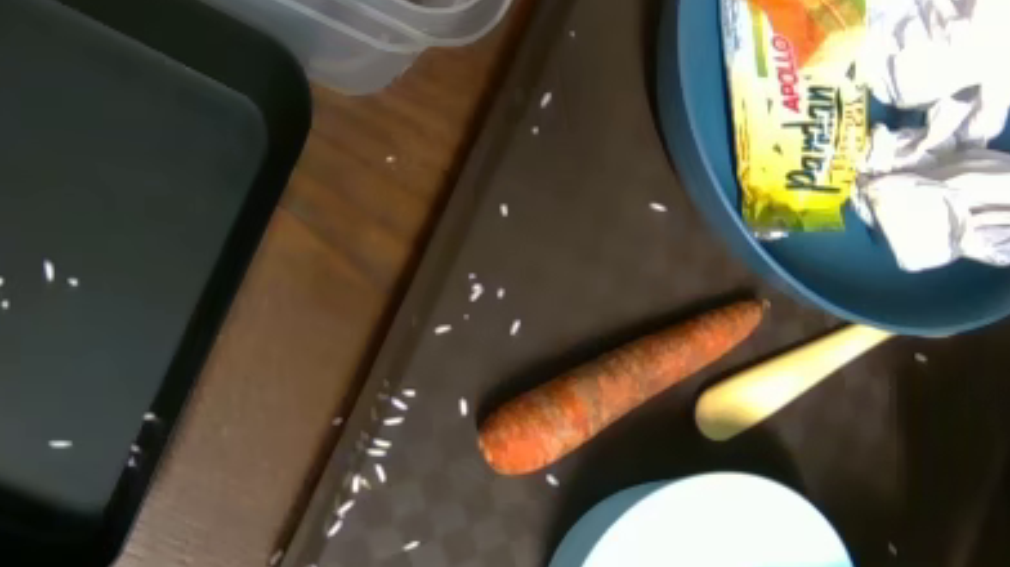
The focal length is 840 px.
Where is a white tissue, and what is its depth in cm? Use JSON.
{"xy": [985, 207], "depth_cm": 32.1}
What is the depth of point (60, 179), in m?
0.281
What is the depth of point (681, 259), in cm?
33.6
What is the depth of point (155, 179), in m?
0.288
